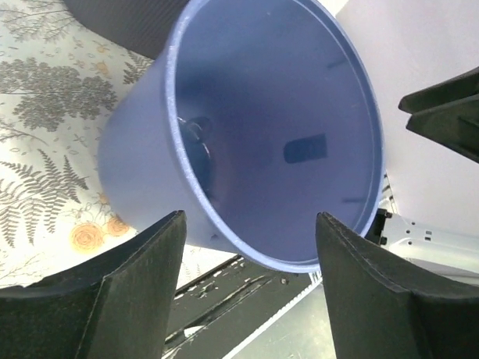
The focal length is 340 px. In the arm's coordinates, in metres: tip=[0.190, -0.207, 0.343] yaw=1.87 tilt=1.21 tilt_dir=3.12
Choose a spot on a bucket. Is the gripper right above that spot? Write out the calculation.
Bucket: at (241, 143)
Where the gripper would land: (78, 237)
Error right in the picture ≈ 0.194 m
Error up in the picture ≈ 0.141 m
Picture right, in the arm's axes = (cos(yaw), sin(yaw)) = (cos(1.87), sin(1.87)) = (-0.295, 0.956)
Picture up, in the arm's axes = (-sin(yaw), cos(yaw)) = (-0.956, -0.295)
Move = error right × picture right + error up × picture up = 0.194 × (-0.295, 0.956) + 0.141 × (-0.956, -0.295) = (-0.192, 0.144) m
Target = tip + move = (0.190, -0.207) + (-0.192, 0.144) = (-0.002, -0.063) m
Length of the move = √((-0.192)² + 0.144²) = 0.240 m
Lined up (within 0.02 m)? 0.240 ≥ 0.02, so no
